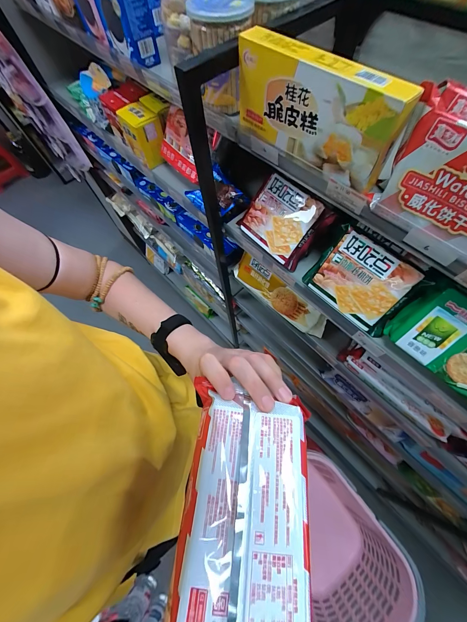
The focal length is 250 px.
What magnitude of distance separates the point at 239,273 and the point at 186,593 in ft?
1.772

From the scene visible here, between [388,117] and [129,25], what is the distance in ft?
1.513

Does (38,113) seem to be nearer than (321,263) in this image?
No

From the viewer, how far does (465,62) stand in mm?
352

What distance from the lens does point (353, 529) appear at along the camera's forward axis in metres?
0.800

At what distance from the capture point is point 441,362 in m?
0.350

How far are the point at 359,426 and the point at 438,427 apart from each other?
37.1cm

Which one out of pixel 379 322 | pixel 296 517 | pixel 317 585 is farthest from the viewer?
pixel 317 585

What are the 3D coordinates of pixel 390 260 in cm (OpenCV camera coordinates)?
(22.2, -7.4, 35.1)

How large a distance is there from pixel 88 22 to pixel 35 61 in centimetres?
46.3

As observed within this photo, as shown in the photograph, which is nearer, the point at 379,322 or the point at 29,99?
the point at 379,322

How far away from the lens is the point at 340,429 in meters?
0.987

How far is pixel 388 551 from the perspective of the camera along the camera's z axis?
25.66 inches

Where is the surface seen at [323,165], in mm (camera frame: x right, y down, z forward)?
(116, -187, 314)

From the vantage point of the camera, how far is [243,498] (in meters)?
0.208

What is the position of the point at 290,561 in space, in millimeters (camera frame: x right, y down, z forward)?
(42, 183, 193)

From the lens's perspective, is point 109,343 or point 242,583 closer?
point 242,583

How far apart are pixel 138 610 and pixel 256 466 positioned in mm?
1410

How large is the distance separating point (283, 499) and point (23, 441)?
209mm

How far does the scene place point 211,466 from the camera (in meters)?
0.219

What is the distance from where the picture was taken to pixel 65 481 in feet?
0.737

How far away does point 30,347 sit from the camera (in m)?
0.228

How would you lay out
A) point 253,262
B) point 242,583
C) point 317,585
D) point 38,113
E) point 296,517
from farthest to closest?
point 38,113 → point 317,585 → point 253,262 → point 296,517 → point 242,583
